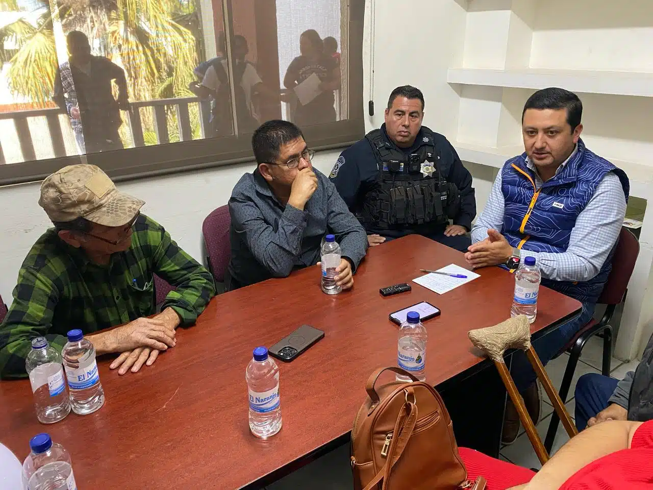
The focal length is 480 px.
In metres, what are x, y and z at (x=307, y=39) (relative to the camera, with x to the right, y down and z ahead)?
(-0.11, -1.19, 2.77)

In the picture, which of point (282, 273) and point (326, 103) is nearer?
point (282, 273)

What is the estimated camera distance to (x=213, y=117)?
2594 mm

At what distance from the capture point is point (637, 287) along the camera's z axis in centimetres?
242

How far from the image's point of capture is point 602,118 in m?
2.96

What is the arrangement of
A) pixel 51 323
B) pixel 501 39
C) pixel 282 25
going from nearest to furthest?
pixel 51 323
pixel 282 25
pixel 501 39

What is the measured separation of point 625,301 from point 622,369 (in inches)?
13.7

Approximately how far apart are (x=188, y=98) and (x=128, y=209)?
48.6 inches

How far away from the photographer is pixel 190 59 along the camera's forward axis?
244 centimetres

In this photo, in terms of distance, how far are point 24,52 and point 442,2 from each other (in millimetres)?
2457

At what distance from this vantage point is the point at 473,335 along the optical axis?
1333 millimetres

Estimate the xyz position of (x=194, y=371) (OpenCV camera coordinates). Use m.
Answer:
(-0.36, 0.35, 1.32)

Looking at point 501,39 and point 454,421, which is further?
point 501,39

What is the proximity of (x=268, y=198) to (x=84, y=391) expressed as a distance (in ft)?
3.57

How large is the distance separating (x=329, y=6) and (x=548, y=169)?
1572 mm

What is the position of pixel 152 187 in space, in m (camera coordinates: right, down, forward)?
(-0.89, -0.29, 2.47)

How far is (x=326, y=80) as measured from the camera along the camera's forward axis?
9.59ft

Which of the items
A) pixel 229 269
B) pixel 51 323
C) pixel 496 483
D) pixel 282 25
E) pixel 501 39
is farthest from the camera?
pixel 501 39

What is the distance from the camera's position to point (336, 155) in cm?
309

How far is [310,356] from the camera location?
4.53ft

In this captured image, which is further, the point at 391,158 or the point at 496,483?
the point at 391,158

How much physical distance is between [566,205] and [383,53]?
1.60 m

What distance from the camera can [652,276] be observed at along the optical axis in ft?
7.86
